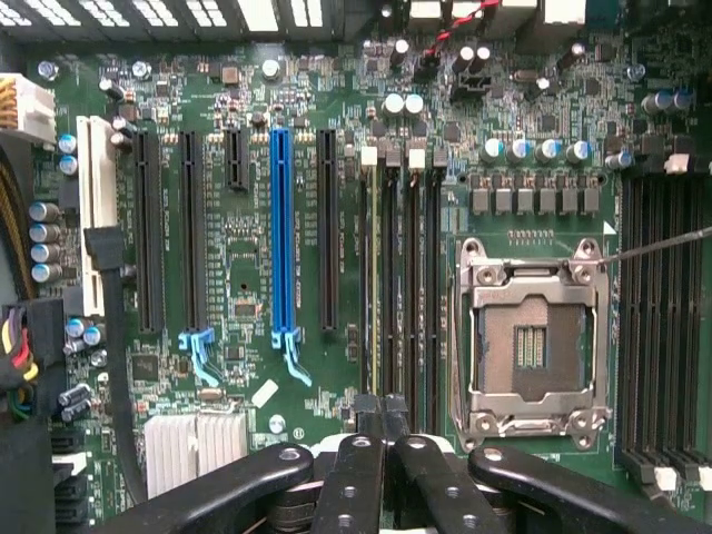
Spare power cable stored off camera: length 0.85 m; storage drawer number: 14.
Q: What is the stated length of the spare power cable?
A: The stated length of the spare power cable is 0.85 m.
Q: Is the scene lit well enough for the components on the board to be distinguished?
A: Yes, the board is lit well enough for its components to be distinguished.
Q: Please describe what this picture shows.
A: The picture shows a green computer circuit board with expansion slots, memory slots and a metal-framed processor socket, viewed from above with a black gripper at the bottom edge.
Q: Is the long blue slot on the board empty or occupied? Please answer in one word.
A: Empty
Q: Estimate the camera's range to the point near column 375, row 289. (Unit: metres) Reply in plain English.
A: The depth of the point near column 375, row 289 is 0.21 m.
